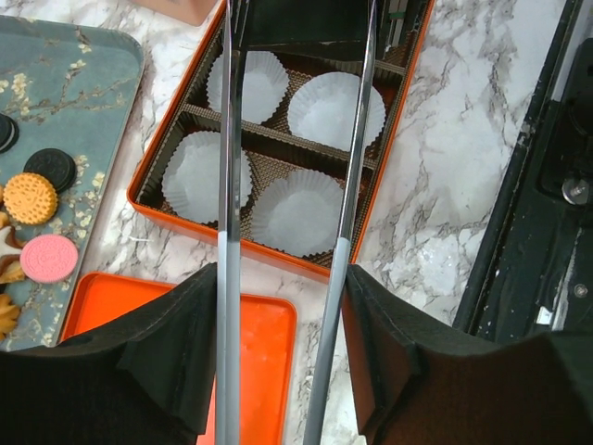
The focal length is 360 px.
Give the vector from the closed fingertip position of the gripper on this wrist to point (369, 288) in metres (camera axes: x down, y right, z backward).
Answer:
(0.000, 0.028, 0.038)

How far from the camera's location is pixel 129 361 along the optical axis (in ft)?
0.22

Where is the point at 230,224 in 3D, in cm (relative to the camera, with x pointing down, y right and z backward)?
(-0.1, -2.6, -13.8)

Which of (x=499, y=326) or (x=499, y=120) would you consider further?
(x=499, y=120)

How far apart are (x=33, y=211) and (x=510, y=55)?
524mm

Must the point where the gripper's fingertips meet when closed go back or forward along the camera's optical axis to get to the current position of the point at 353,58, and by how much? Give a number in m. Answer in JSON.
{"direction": "forward", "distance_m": 0.046}

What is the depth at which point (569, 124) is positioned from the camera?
0.38 meters

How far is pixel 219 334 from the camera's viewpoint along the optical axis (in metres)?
0.12

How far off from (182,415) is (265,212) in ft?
0.83

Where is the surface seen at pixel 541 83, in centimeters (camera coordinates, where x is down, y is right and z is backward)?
(-15.8, 26.7, -39.6)

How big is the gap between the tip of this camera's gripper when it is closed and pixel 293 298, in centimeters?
19.3

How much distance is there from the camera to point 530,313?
33.2 cm

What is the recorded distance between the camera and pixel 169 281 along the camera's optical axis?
0.34 meters

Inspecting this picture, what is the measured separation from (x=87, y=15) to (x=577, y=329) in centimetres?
61.5

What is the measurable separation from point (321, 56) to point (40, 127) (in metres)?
0.34

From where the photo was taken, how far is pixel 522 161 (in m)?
0.37

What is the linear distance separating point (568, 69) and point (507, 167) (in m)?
0.14

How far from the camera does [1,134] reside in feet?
1.19

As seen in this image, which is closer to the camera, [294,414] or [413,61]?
[294,414]

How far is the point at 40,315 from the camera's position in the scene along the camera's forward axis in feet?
1.08

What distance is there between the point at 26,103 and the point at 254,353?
35.8 centimetres

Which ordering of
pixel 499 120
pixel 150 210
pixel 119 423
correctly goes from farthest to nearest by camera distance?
1. pixel 499 120
2. pixel 150 210
3. pixel 119 423

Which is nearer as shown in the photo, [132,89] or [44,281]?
[44,281]

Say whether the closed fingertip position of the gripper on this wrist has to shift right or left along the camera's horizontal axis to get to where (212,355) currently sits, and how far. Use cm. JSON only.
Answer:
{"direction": "left", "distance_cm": 2.4}

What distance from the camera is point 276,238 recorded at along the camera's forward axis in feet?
1.12

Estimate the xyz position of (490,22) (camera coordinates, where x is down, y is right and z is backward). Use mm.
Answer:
(-237, 222, -417)

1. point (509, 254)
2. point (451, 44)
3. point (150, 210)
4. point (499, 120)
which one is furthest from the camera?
point (451, 44)
